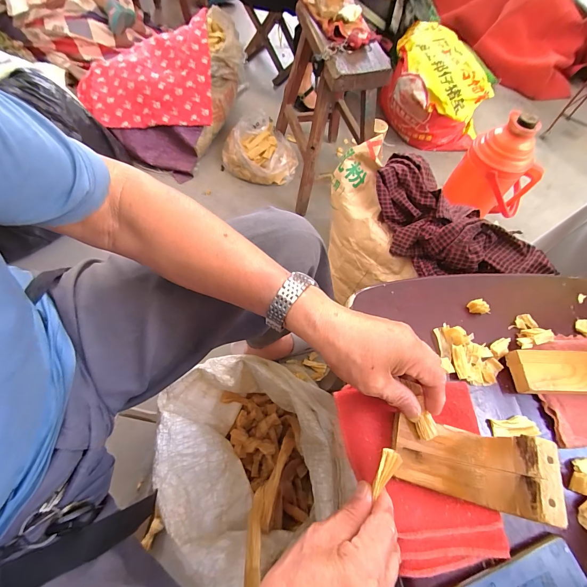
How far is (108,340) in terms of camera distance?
353mm

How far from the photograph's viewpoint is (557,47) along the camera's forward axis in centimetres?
150.2

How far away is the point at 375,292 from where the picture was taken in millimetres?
398

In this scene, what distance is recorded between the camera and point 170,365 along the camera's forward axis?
1.302 feet

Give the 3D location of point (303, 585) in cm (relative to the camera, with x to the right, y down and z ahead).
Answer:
(0.7, 19.2, 19.8)

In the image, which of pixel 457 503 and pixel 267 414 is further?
pixel 267 414

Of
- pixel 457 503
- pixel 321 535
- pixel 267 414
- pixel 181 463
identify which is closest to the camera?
pixel 321 535

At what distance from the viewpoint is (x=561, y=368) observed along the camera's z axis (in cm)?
33.5

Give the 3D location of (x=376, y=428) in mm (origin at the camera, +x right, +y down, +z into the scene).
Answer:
(87, 141, 313)

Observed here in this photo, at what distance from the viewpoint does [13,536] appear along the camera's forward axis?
0.270 m

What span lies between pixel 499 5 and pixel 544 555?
2252mm

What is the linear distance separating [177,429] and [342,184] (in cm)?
58.0

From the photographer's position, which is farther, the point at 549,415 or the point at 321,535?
the point at 549,415

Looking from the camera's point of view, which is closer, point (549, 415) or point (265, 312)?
point (265, 312)

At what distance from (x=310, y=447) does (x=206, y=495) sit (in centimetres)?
19.4

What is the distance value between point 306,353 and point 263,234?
48.5cm

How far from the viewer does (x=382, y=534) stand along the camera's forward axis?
22.2 cm

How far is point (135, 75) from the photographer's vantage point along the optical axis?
3.160 ft

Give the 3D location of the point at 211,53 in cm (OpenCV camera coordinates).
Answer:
(-27.8, -80.9, 101.1)

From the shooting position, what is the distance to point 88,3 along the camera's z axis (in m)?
1.198

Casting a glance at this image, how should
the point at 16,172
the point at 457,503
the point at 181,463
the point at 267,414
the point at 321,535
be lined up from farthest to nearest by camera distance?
the point at 267,414
the point at 181,463
the point at 457,503
the point at 321,535
the point at 16,172

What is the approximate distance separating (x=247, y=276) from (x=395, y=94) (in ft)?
3.913

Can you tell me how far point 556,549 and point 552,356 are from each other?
0.602 ft
